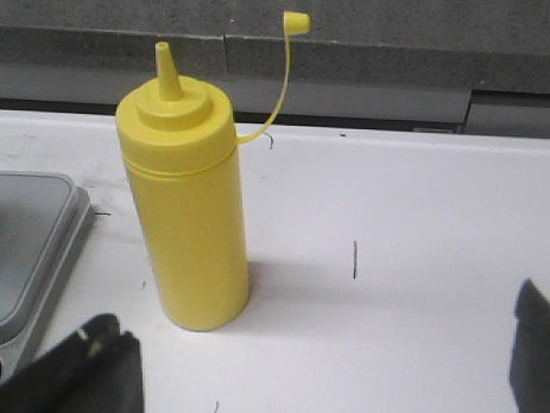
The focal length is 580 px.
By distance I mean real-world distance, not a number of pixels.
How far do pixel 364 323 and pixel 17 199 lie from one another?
0.267 metres

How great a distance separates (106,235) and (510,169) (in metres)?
0.351

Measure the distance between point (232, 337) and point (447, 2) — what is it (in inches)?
14.61

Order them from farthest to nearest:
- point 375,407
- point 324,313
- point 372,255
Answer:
point 372,255, point 324,313, point 375,407

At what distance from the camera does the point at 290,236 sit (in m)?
0.465

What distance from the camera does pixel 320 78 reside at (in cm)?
52.1

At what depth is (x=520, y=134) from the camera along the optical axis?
554 mm

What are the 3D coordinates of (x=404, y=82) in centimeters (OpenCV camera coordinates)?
(11.5, -11.0, 51.2)

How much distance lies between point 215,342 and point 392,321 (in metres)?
0.122

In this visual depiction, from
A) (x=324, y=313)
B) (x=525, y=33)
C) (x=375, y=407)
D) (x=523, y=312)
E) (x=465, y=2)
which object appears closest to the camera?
(x=523, y=312)

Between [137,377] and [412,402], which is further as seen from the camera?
[412,402]

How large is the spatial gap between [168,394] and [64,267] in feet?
0.415

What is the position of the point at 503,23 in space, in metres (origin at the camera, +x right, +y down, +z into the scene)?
(0.205, -0.165, 0.515)

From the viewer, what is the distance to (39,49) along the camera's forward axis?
534mm

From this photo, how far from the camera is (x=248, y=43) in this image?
1.654 feet

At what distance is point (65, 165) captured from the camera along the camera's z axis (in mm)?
532

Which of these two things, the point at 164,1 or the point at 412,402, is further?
the point at 164,1

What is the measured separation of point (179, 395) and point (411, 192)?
0.252 metres

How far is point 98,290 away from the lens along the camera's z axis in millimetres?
431

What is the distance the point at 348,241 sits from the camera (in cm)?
46.0

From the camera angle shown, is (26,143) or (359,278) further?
(26,143)

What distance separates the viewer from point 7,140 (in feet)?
1.833

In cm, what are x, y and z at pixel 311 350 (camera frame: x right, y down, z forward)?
(2.5, 9.6, 39.1)
